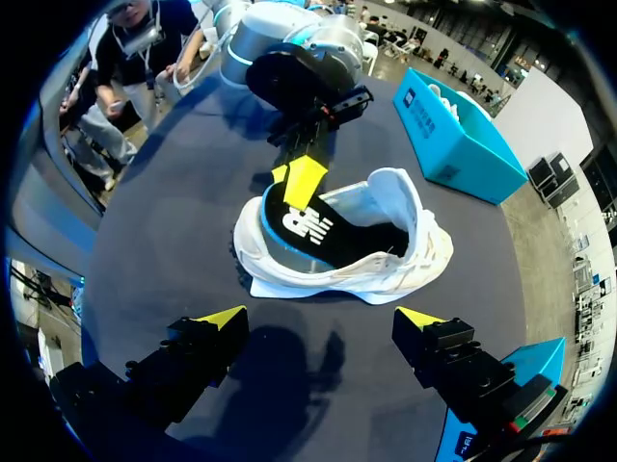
### Would the insole seen at 307,232 be more than 310 millimeters from the camera in this shot?
(a) Yes (b) No
b

### Would point 307,311 be more than 200 millimeters from the camera in this shot?
(a) No (b) Yes
b

### Would point 308,343 be more than 500 millimeters from the camera in this shot?
(a) Yes (b) No
b

### Would point 347,406 be more than 80 millimeters from the camera in this shot?
(a) No (b) Yes
b

### Would point 344,137 be more than 1000 millimeters from the camera in this shot?
(a) No (b) Yes
a

### Would point 340,201 be more than 300 millimeters from the camera in this shot?
(a) No (b) Yes
a

